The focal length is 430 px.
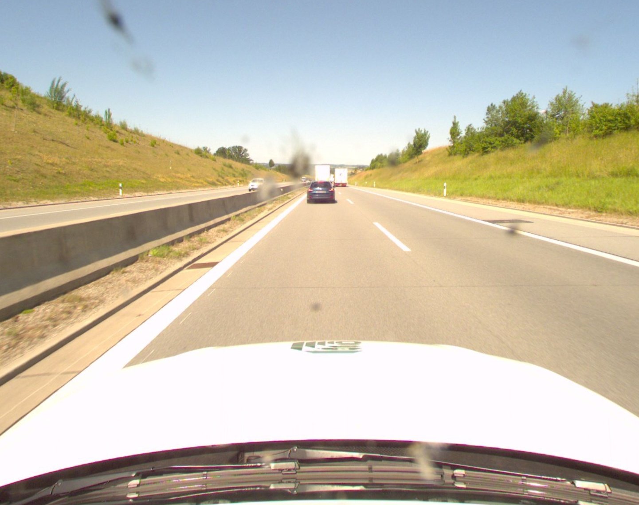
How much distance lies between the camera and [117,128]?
252ft

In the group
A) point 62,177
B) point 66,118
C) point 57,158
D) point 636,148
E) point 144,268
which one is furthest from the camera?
point 66,118

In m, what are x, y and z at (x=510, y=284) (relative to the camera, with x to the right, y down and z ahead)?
(2.71, 0.42, 6.25)

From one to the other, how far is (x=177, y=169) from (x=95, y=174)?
85.1ft

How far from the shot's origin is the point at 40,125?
47512 millimetres

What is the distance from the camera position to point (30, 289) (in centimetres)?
523

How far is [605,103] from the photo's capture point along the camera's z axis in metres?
32.9

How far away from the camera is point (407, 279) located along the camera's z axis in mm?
6615

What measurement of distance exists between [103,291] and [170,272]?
1452mm

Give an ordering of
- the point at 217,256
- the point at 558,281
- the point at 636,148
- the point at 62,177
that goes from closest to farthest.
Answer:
1. the point at 558,281
2. the point at 217,256
3. the point at 636,148
4. the point at 62,177

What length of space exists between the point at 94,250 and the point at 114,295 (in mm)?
1328

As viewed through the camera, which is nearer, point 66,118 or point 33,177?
point 33,177

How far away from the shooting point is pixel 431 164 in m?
71.0

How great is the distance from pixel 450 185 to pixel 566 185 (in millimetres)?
18536

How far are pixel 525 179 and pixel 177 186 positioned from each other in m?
41.4

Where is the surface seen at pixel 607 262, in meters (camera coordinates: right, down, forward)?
(5.10, 0.15, 7.72)

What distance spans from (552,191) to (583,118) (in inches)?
557

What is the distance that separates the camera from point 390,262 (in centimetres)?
787

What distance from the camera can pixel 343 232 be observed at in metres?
12.4

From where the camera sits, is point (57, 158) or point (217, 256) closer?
point (217, 256)

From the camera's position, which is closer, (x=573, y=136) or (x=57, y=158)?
(x=573, y=136)

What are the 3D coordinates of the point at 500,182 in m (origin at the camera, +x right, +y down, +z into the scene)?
(12.94, -4.93, 30.22)

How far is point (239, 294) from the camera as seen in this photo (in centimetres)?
592
